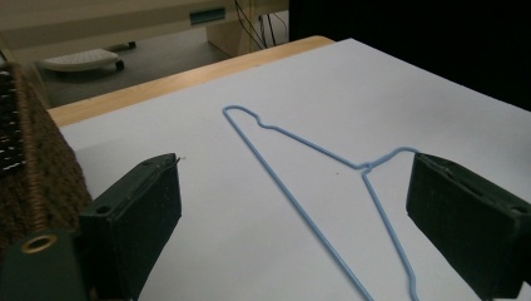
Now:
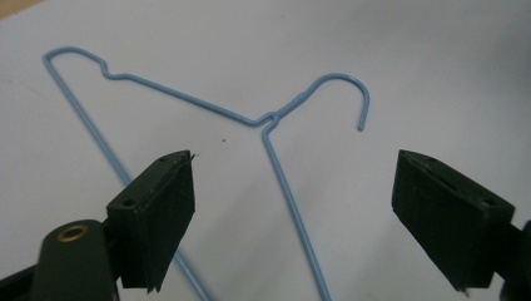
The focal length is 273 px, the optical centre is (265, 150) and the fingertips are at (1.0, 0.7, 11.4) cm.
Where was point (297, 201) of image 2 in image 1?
[387, 216]
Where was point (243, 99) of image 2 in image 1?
[348, 152]
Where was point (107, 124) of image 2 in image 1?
[264, 152]
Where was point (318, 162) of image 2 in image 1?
[400, 196]
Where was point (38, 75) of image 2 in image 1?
[219, 118]
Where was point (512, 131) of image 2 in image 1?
out of view
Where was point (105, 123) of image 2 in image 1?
[263, 152]
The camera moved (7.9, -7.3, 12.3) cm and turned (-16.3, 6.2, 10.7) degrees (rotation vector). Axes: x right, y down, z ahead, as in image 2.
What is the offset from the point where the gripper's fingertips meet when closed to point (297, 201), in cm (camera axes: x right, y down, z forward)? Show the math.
In image 1: (387, 216)
Lens distortion: small
Corrected for the turn = (387, 216) rotated by (16.3, -6.2, -10.7) degrees = (354, 117)
Parallax in y = 117 − 201 = -84 px
Pixels from centre = 117 − 150 = -33 px
Depth = (focal length × move down − pixels from centre × move ahead) / parallax = (273 × (-7.3) − (-33) × 12.3) / (-84) = (-1992.9 − (-405.9)) / (-84) = -1587 / (-84) = 18.9 cm
Right of the camera = (x − centre x) × depth / focal length = (297 − 265) × 18.9 / 273 = 2.2 cm
Down from the camera = (y − centre y) × depth / focal length = (201 − 150) × 18.9 / 273 = 3.5 cm
From the fingertips = (right, down, depth) − fingertips = (2.2, 3.5, 18.9) − (1.0, 0.7, 11.4) = (1.2, 2.8, 7.5) cm
Between the fingers? no
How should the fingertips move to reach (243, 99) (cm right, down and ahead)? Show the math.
In image 1: (348, 152)
Lens distortion: small
Corrected for the turn = (348, 152) rotated by (16.3, -6.2, -10.7) degrees = (311, 60)
Parallax in x = 311 − 243 = 68 px
Pixels from centre = 311 − 265 = 46 px
Depth = (focal length × move right − pixels from centre × move ahead) / parallax = (273 × 7.9 − 46 × 12.3) / 68 = (2156.7 − 565.8) / 68 = 1590.9 / 68 = 23.4 cm
Right of the camera = (x − centre x) × depth / focal length = (243 − 265) × 23.4 / 273 = -1.9 cm
Down from the camera = (y − centre y) × depth / focal length = (99 − 150) × 23.4 / 273 = -4.4 cm
From the fingertips = (right, down, depth) − fingertips = (-1.9, -4.4, 23.4) − (1.0, 0.7, 11.4) = (-2.9, -5.1, 12.0) cm
Between the fingers? no
